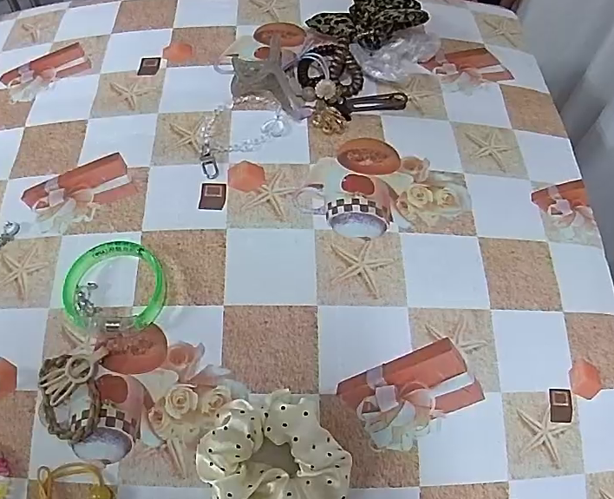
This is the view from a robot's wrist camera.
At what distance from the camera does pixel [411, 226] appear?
16.5 in
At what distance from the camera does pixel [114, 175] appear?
16.9 in
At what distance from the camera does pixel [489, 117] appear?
19.4 in
